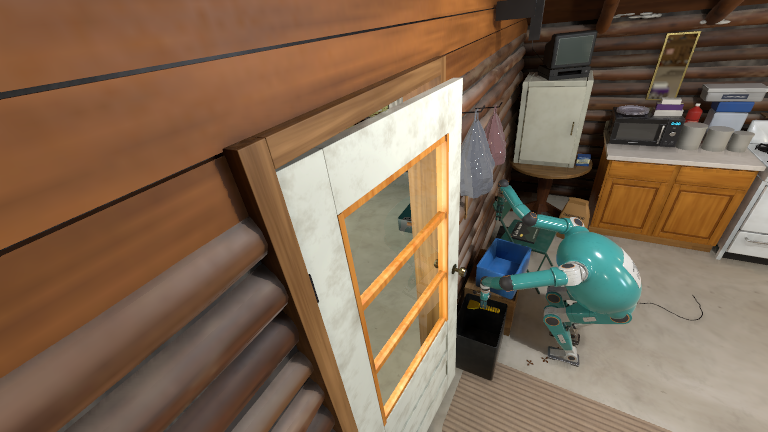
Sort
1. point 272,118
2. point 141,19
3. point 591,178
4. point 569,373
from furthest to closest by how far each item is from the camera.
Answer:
point 591,178
point 569,373
point 272,118
point 141,19

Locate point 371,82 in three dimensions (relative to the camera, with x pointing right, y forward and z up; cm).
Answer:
(-3.4, 86.0, 36.8)

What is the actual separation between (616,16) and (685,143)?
4.345ft

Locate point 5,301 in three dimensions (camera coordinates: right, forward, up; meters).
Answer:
(-0.394, 0.325, -0.089)

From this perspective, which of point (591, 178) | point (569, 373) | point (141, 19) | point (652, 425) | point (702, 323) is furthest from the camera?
point (591, 178)

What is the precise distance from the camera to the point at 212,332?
54.5cm

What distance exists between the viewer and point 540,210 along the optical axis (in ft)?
11.733

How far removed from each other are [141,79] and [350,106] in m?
0.415

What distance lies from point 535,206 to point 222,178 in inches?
147.71

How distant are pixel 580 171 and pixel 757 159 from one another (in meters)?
1.211

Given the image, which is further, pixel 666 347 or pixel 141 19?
pixel 666 347

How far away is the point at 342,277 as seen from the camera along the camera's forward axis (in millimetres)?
832

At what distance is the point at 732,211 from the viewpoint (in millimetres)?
2664

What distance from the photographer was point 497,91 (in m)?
2.383

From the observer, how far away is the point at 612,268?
170.2 cm

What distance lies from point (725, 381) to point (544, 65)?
281.3 centimetres

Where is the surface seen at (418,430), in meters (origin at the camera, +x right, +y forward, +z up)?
(0.196, 1.776, -1.220)

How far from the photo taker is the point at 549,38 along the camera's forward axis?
127.91 inches

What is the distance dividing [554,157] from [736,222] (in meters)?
1.525

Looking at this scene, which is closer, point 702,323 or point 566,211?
point 702,323

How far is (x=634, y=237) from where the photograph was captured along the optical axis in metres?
3.193

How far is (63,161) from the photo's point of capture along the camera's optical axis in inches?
13.61

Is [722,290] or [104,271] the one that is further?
[722,290]
